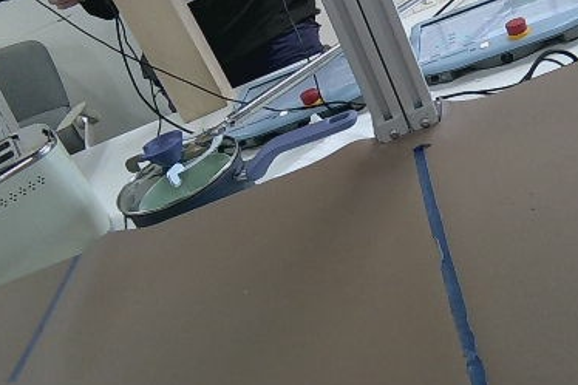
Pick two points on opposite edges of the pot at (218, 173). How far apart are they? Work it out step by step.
True size ≈ 32.5 cm
Opposite edges: (118, 205), (355, 113)
Apparent size = √((355 − 118)² + (205 − 113)²) = 254 px
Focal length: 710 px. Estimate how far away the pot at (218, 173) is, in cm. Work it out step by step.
Depth = focal length × true size / apparent size = 710 × 32.5 / 254 = 90.8 cm
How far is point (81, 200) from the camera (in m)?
0.98
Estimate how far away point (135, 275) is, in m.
0.71
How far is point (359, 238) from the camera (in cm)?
60.4
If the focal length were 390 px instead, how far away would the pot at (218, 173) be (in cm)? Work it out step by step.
Depth = focal length × true size / apparent size = 390 × 32.5 / 254 = 49.9 cm
